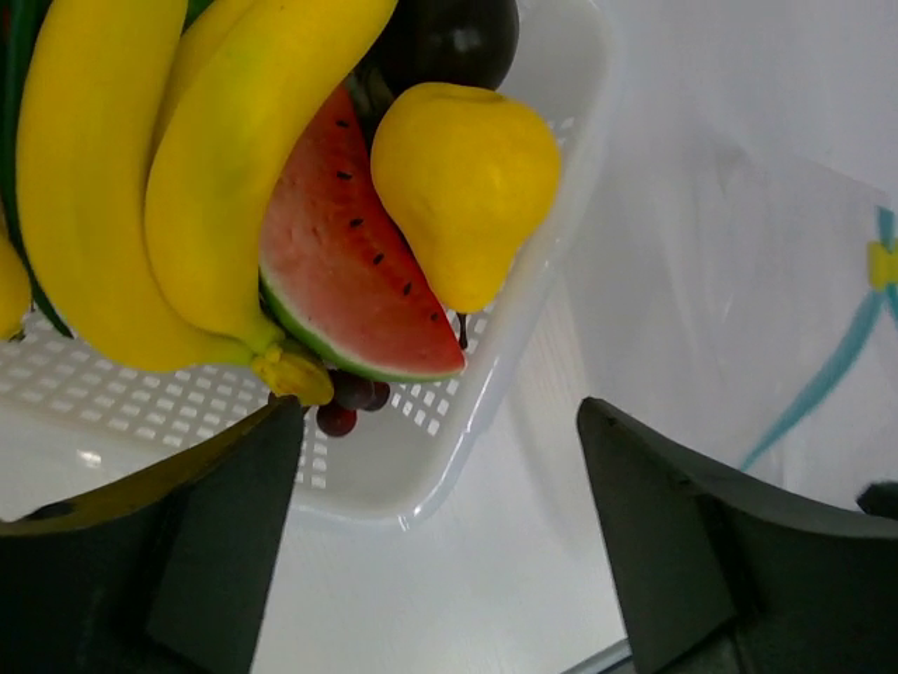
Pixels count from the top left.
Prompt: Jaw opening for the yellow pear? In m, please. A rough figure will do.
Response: 0.07 m

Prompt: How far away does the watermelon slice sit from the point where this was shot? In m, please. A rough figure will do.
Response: 0.23 m

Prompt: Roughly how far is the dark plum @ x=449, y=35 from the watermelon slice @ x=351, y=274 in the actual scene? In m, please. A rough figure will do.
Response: 0.11 m

